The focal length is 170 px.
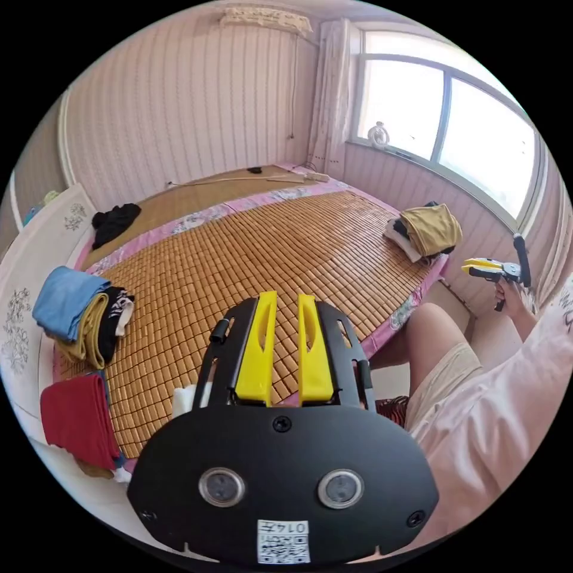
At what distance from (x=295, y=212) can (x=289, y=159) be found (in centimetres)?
151.3

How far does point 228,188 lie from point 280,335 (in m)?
1.221

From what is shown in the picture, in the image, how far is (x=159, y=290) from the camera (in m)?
0.492

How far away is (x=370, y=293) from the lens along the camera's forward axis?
1.698ft

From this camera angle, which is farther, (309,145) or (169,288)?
(309,145)

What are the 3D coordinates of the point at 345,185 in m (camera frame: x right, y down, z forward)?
(0.480, -0.903, 1.207)

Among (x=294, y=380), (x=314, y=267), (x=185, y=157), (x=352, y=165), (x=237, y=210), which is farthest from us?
(x=352, y=165)

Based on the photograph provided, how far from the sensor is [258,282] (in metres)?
0.534

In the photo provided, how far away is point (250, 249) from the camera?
2.086 ft

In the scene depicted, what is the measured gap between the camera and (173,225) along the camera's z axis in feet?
2.538

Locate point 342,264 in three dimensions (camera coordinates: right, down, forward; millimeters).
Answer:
(201, -106, 598)

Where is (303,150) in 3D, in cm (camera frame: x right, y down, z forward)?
(19.1, -182.2, 168.4)

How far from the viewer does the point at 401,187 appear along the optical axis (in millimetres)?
1229

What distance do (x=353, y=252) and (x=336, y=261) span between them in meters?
0.110

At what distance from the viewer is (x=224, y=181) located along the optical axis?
4.045 ft

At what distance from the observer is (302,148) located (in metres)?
1.661

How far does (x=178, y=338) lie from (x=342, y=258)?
0.612 m

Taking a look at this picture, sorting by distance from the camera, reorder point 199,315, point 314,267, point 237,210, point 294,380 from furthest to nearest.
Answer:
point 237,210
point 314,267
point 199,315
point 294,380

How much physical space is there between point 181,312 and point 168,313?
2.01 inches

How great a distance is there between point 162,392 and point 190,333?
0.176 m

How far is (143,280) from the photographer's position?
518 millimetres

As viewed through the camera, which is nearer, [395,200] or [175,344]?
[175,344]

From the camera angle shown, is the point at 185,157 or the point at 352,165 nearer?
the point at 185,157
